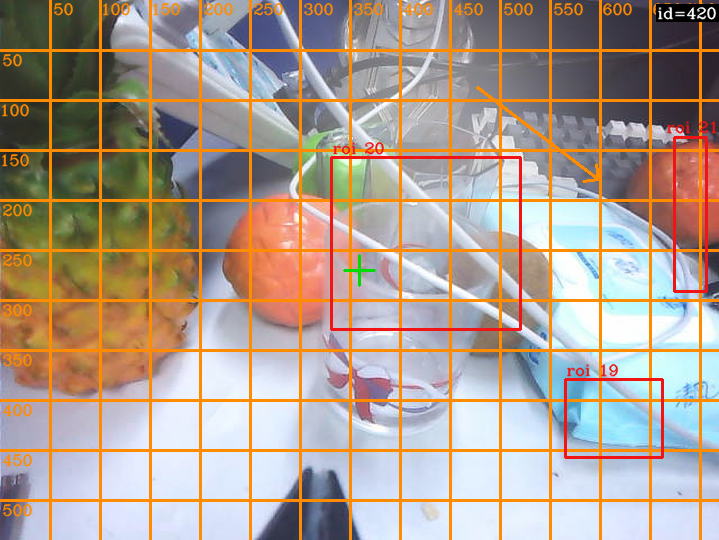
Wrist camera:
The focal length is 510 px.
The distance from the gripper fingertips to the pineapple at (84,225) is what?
6.1 inches

